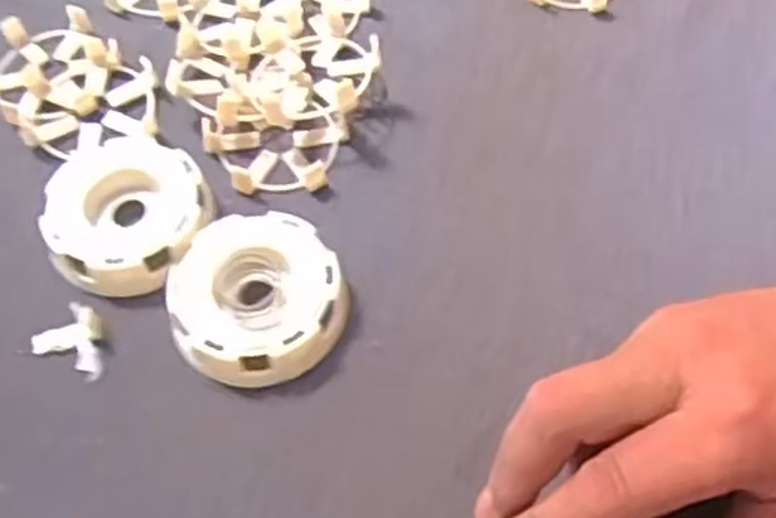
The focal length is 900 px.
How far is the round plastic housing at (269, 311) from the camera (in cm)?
35.2
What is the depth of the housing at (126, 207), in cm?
37.7
